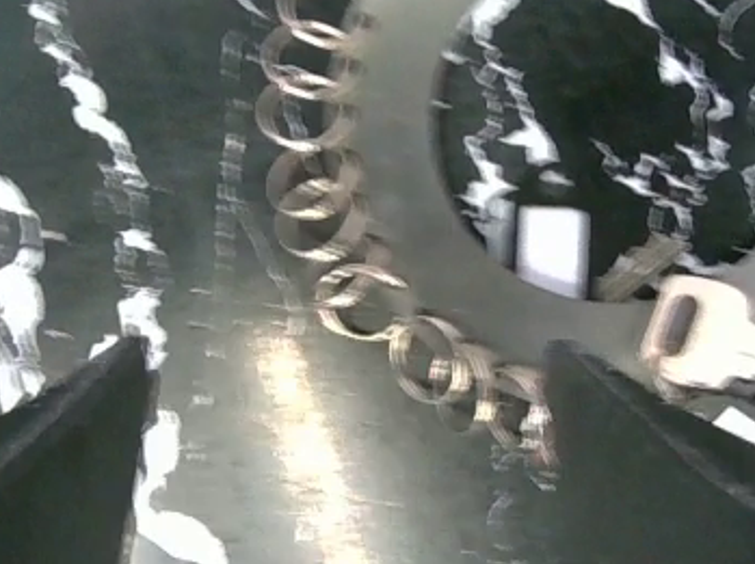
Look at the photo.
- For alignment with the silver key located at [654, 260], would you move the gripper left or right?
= right
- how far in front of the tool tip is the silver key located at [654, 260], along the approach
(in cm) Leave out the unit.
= 4.6
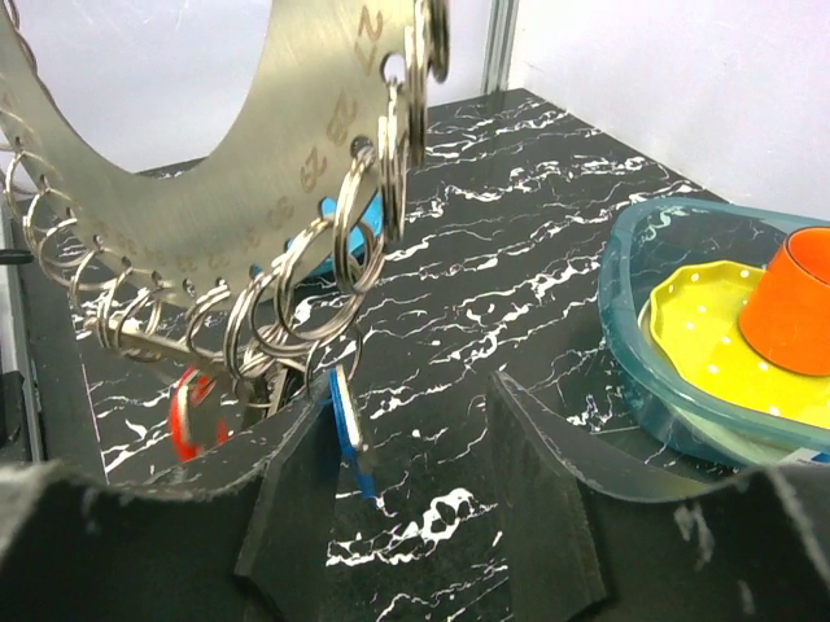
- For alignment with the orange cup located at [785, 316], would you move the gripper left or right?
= right
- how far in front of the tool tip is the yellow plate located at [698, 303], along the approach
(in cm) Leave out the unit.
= 21.6
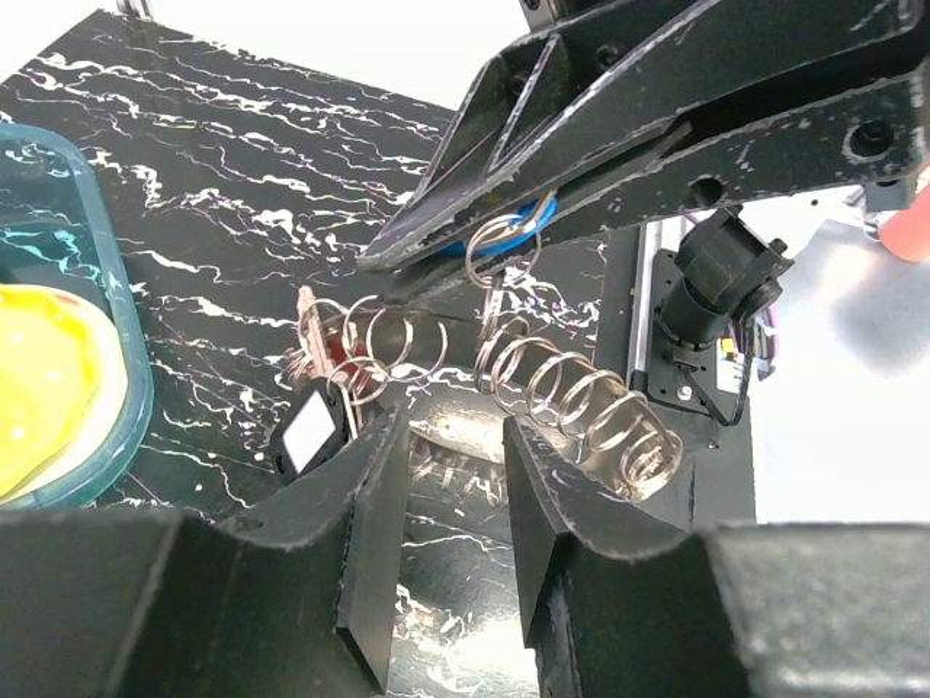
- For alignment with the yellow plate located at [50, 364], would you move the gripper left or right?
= left
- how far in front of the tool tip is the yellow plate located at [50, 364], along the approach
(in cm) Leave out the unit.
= 19.4
